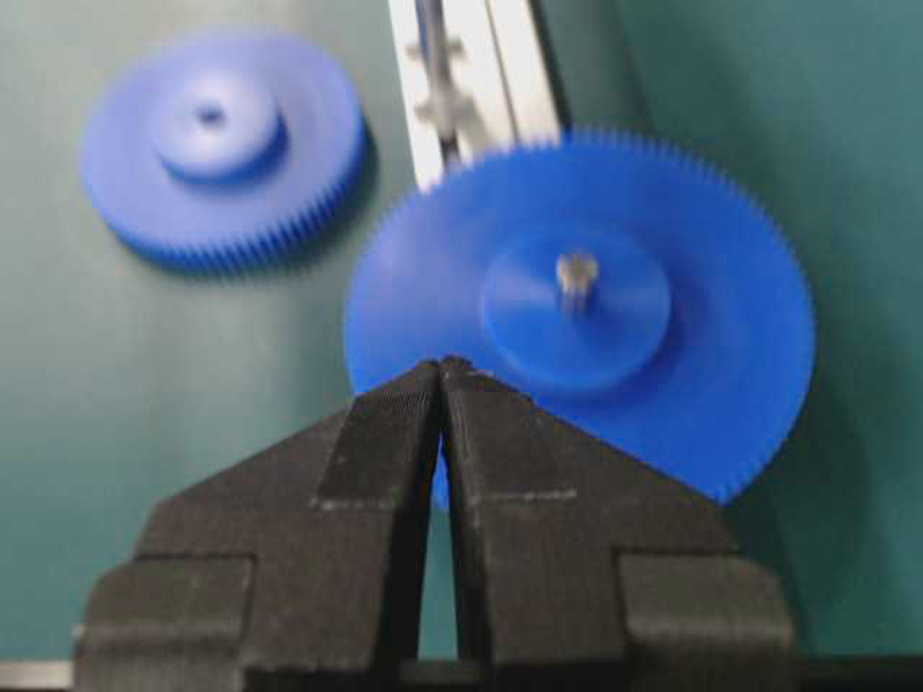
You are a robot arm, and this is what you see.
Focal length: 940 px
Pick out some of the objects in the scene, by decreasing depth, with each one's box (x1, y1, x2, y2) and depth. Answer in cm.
blue plastic gear: [81, 33, 366, 271]; 38.0 cm
blue plastic gear: [345, 134, 815, 503]; 29.4 cm

